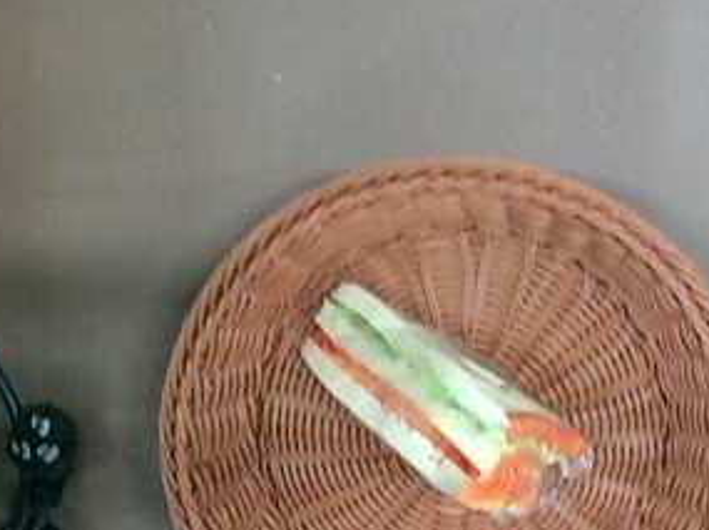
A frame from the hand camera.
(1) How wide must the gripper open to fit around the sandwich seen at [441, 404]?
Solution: Approximately 5.3 centimeters
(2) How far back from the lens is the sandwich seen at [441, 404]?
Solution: Approximately 42.1 centimeters
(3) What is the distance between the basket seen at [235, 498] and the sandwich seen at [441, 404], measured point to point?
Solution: Approximately 15.2 centimeters
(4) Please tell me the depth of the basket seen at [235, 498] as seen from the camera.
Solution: Approximately 50.8 centimeters
